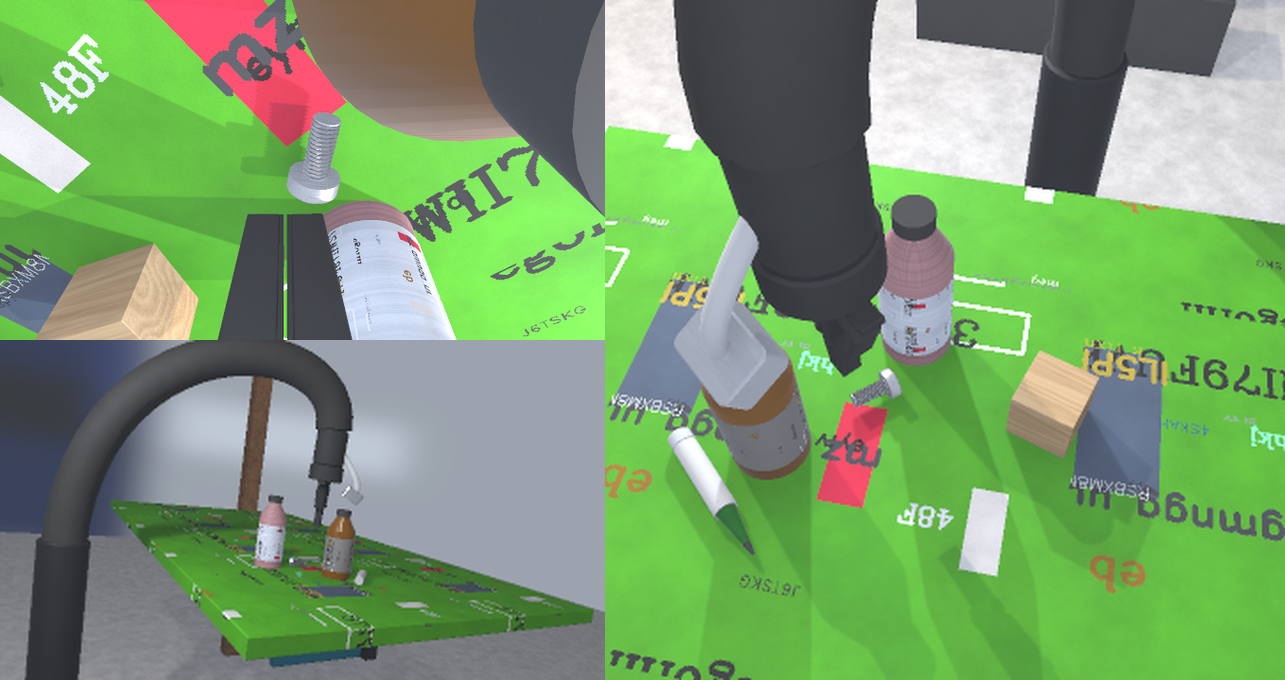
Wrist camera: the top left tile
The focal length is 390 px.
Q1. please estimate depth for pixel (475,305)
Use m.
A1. 0.241 m

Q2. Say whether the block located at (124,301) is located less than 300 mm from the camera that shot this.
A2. Yes

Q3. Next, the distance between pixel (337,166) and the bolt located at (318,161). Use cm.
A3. 2.3 cm

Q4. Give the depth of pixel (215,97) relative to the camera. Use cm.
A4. 16.5 cm

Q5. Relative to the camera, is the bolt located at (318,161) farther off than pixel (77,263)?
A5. No

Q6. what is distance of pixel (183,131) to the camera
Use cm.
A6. 17.3 cm

